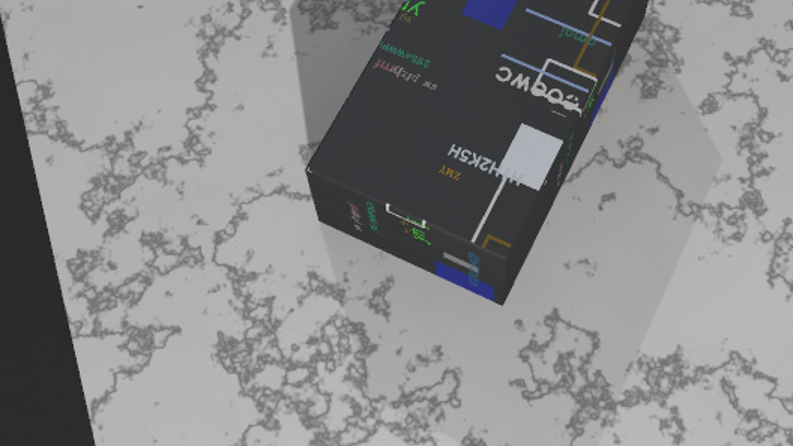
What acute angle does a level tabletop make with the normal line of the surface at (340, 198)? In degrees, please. 0
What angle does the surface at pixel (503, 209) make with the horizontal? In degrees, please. 0
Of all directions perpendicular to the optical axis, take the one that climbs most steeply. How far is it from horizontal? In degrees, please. 22
